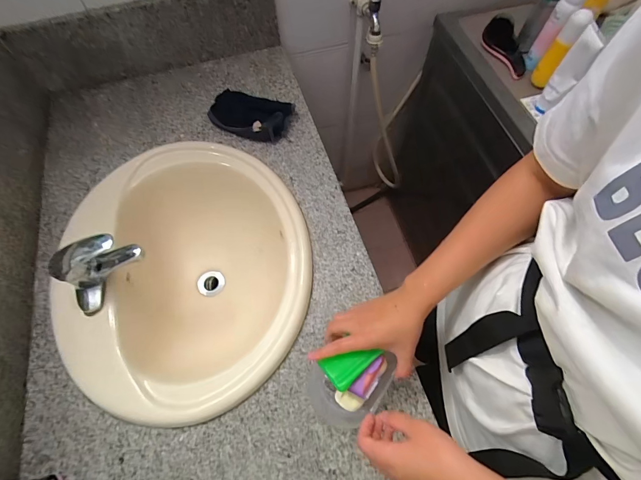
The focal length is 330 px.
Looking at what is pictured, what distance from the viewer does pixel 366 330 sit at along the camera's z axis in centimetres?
44.2

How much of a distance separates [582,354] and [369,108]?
1031 mm

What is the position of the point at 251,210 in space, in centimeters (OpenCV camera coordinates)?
(-15.9, -6.8, 74.9)

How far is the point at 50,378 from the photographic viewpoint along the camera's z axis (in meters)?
0.519

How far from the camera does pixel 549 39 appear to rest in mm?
667

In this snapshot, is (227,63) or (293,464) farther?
(227,63)

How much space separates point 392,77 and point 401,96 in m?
0.091

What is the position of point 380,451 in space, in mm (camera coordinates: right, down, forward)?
(63, 222, 341)

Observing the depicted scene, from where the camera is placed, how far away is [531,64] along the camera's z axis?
71.1 centimetres

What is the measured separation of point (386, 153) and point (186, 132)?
74.6 centimetres

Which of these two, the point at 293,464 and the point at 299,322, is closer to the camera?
the point at 293,464

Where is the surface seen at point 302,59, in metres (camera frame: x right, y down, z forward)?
(-0.051, -0.515, 0.925)

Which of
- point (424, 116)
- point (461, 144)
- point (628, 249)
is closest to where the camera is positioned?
point (628, 249)

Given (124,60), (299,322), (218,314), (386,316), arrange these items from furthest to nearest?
(124,60), (218,314), (299,322), (386,316)

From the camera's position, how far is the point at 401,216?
141.3cm

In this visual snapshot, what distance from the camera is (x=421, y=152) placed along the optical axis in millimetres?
1176

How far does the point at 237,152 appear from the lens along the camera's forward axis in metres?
0.696

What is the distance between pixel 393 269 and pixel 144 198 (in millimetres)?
1003

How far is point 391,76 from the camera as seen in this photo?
1.096 m

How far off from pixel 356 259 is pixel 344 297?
0.074 meters

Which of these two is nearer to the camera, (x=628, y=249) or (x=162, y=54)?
(x=628, y=249)

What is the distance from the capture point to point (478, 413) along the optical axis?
0.393m

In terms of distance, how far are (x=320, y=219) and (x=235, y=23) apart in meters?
0.551
